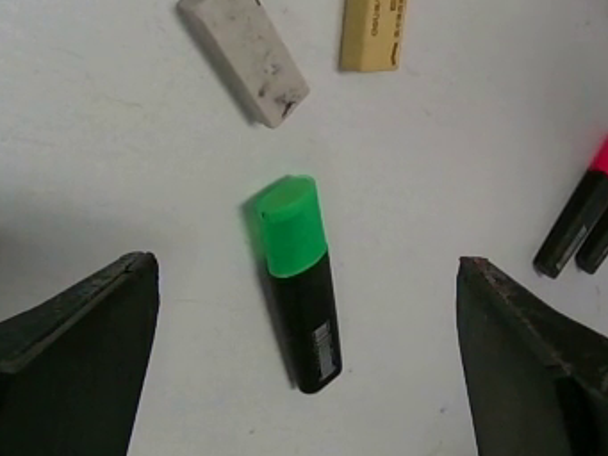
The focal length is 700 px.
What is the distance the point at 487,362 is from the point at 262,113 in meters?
0.143

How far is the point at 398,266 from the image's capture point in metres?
0.342

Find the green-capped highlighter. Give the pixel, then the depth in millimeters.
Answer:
(298, 278), 274 millimeters

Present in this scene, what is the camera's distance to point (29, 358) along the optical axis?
91 mm

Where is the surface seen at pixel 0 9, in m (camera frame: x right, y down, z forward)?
(-0.079, -0.057, 0.182)

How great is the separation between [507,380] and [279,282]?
174 mm

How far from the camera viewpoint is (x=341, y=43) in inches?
10.40

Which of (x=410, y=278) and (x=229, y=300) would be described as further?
(x=410, y=278)

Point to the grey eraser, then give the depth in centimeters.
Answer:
[243,70], 22.6 centimeters

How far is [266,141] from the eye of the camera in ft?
0.846

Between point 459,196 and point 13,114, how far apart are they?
0.228m

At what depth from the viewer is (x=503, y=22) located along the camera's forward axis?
32.9 cm

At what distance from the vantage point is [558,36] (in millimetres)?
366

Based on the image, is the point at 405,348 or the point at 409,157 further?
the point at 405,348

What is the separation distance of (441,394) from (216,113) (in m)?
0.254

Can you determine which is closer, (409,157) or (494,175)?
(409,157)

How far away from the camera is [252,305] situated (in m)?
0.284

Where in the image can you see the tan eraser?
(373, 27)

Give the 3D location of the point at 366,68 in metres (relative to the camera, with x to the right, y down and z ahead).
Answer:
(0.024, -0.060, 0.262)

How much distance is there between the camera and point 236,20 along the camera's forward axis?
217mm
